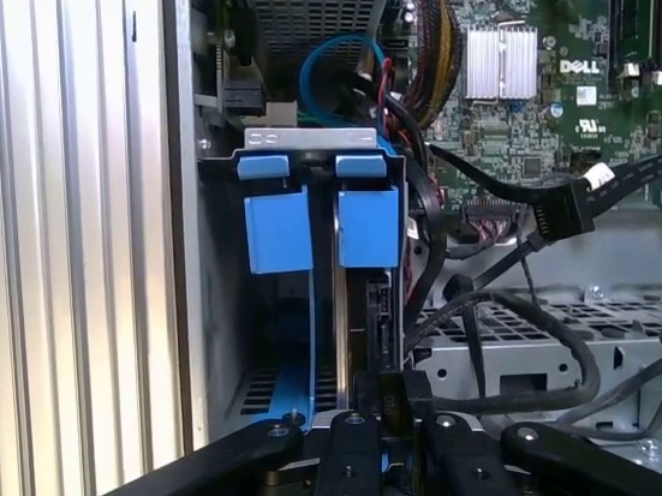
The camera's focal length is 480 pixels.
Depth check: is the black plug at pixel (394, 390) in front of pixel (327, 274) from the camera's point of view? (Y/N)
Y
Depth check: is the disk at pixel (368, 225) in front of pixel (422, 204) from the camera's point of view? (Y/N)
Y
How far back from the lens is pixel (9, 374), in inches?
13 in
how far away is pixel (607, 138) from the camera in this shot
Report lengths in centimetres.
30 cm
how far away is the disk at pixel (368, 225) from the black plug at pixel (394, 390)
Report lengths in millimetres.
54 mm
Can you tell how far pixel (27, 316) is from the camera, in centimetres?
32 cm
